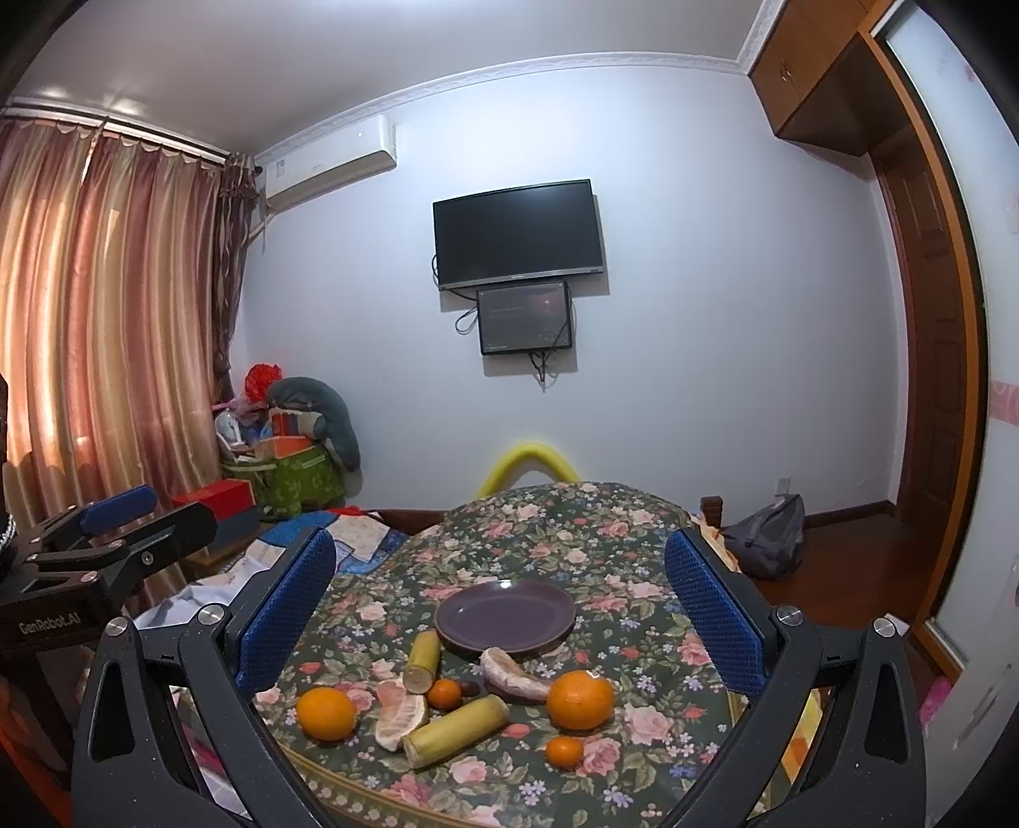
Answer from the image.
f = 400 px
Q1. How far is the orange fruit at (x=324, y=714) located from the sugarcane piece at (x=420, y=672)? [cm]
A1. 11

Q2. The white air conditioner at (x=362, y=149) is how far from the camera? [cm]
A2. 157

